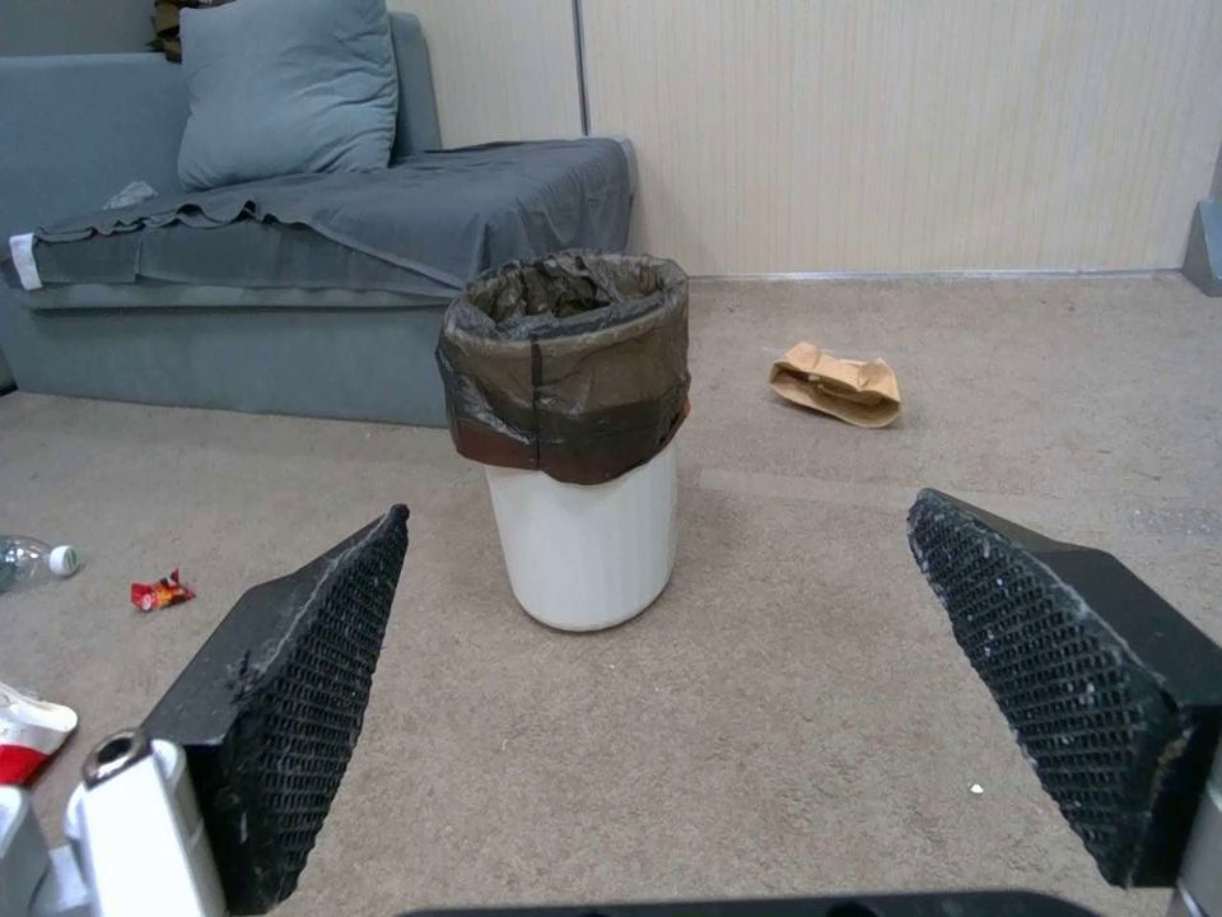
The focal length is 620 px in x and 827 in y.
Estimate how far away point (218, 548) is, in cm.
87.0
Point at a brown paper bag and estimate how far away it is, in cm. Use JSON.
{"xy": [836, 382], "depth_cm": 96.4}
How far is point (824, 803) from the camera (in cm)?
48.1
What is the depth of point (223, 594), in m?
0.789
